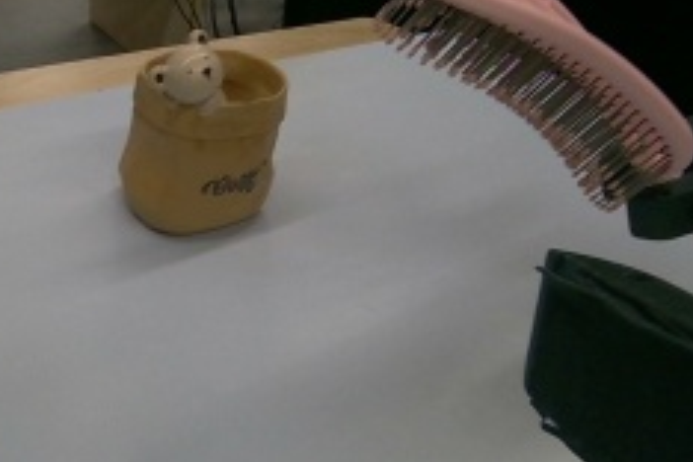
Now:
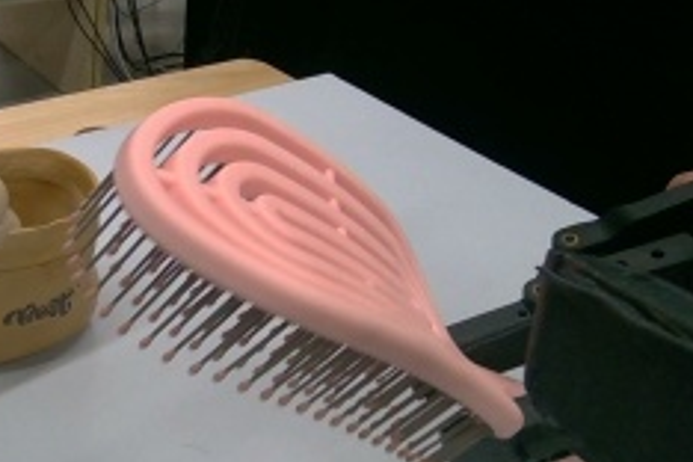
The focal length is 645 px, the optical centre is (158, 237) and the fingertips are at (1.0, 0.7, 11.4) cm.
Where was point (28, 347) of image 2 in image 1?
[214, 221]
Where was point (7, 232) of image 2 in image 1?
[218, 105]
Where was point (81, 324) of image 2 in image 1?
[257, 206]
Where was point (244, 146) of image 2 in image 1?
out of view
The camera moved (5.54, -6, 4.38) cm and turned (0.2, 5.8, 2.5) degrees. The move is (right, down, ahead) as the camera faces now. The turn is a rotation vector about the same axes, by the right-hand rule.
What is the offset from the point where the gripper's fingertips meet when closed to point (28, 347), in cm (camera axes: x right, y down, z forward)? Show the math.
Match in image 1: (214, 221)
Lens distortion: small
Without the rotation = (214, 221) rotated by (-0.2, -5.8, -2.5) degrees = (148, 222)
Parallax in y = 222 - 347 = -125 px
Pixels from centre = 222 - 237 = -15 px
Depth = (focal length * move down - pixels from centre * move ahead) / parallax = (645 * (-6) - (-15) * 4.38) / (-125) = (-3870 - (-65.7)) / (-125) = -3804.3 / (-125) = 30.4 cm
Right of the camera = (x - centre x) * depth / focal length = (28 - 158) * 30.4 / 645 = -6.1 cm
Down from the camera = (y - centre y) * depth / focal length = (347 - 237) * 30.4 / 645 = 5.2 cm
Offset = (right, down, depth) - fingertips = (-6.1, 5.2, 30.4) - (1.0, 0.7, 11.4) = (-7.1, 4.5, 19.0) cm
Between the fingers? no
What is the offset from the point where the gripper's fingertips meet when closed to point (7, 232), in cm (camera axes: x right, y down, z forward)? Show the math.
Match in image 1: (218, 105)
Lens distortion: small
Without the rotation = (218, 105) rotated by (-0.2, -5.8, -2.5) degrees = (147, 107)
Parallax in x = 147 - 7 = 140 px
Pixels from centre = 147 - 158 = -11 px
Depth = (focal length * move right - pixels from centre * move ahead) / parallax = (645 * 5.54 - (-11) * 4.38) / 140 = (3573.3 - (-48.18)) / 140 = 3621.48 / 140 = 25.9 cm
Right of the camera = (x - centre x) * depth / focal length = (7 - 158) * 25.9 / 645 = -6.1 cm
Down from the camera = (y - centre y) * depth / focal length = (232 - 237) * 25.9 / 645 = -0.2 cm
Offset = (right, down, depth) - fingertips = (-6.1, -0.2, 25.9) - (1.0, 0.7, 11.4) = (-7.1, -0.9, 14.5) cm
Between the fingers? no
